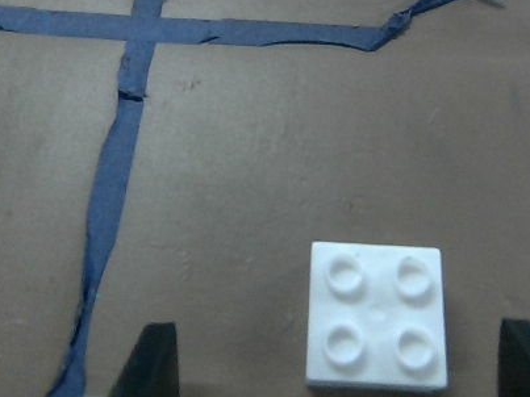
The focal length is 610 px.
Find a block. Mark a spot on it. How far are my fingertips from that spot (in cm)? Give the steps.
Where the fingertips would meet: pixel (337, 348), depth ≈ 16.0 cm
Block: pixel (376, 330), depth ≈ 14.1 cm
Forward = object depth − fingertip depth = 14.1 − 16.0 = -1.9 cm
Right of the fingertips ≈ 0.8 cm
Down from the fingertips ≈ -1.1 cm
Straight-line distance = √(forward² + right² + down²) = √((-1.9)² + 0.8² + (-1.1)²) = 2.3 cm
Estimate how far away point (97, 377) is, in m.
0.156
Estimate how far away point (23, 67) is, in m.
0.198
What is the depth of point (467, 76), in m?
0.196
